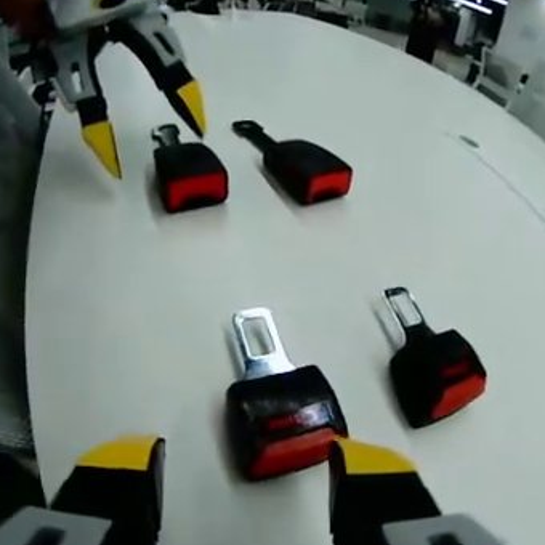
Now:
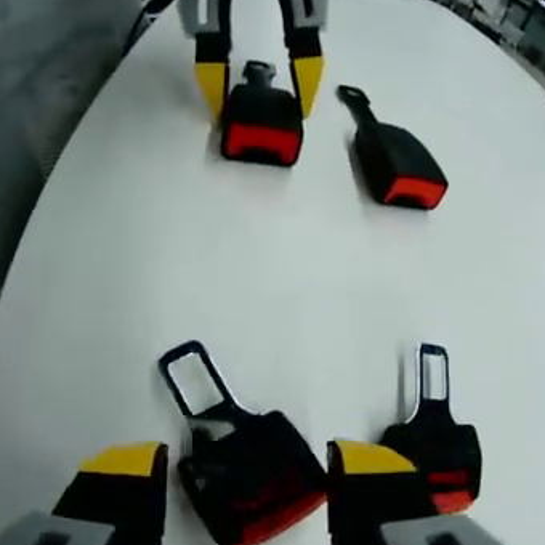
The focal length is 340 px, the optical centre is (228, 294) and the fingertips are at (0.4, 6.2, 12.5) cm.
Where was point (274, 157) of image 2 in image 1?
[209, 199]
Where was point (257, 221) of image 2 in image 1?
[213, 253]
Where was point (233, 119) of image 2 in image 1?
[167, 179]
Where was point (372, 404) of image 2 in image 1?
[367, 348]
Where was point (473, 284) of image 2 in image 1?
[404, 234]
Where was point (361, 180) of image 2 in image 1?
[283, 192]
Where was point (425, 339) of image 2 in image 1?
[385, 286]
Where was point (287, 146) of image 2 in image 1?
[217, 186]
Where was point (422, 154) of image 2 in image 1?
[322, 154]
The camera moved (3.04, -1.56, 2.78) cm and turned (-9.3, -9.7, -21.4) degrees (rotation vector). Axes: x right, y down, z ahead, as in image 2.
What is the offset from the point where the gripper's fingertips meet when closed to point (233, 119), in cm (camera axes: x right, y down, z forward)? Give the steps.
Same point in image 1: (167, 179)
Lens distortion: significant, but it mostly cancels in the depth
With the camera's turn undone = (167, 179) rotated by (9.3, 9.7, 21.4) degrees = (281, 110)
Disparity in x = 281 - 233 = 48 px
Pixels from centre = 281 - 228 = 53 px
Depth = (focal length · move right - pixels from centre · move ahead) / disparity = (340 · 3.04 - 53 · 2.78) / 48 = (1033.6 - 147.34) / 48 = 886.26 / 48 = 18.5 cm
Right of the camera ≈ 0.3 cm
Down from the camera ≈ -10.5 cm
Offset = (right, down, depth) - fingertips = (0.3, -10.5, 18.5) - (0.4, 6.2, 12.5) = (-0.1, -16.7, 6.0) cm
Would closing now pinch that exact spot? no
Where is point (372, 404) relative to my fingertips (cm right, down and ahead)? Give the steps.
Same point in image 1: (367, 348)
Lens distortion: significant, but it mostly cancels in the depth
With the camera's turn undone = (367, 348) rotated by (9.3, 9.7, 21.4) degrees = (412, 356)
Disparity in y = 356 - 404 = -48 px
Pixels from centre = 356 - 294 = 62 px
Depth = (focal length · move down - pixels from centre · move ahead) / disparity = (340 · (-1.56) - 62 · 2.78) / (-48) = (-530.4 - 172.36) / (-48) = -702.76 / (-48) = 14.6 cm
Right of the camera ≈ 6.9 cm
Down from the camera ≈ 5.3 cm
Offset = (right, down, depth) - fingertips = (6.9, 5.3, 14.6) - (0.4, 6.2, 12.5) = (6.5, -0.9, 2.1) cm
Would closing now pinch that exact spot? no
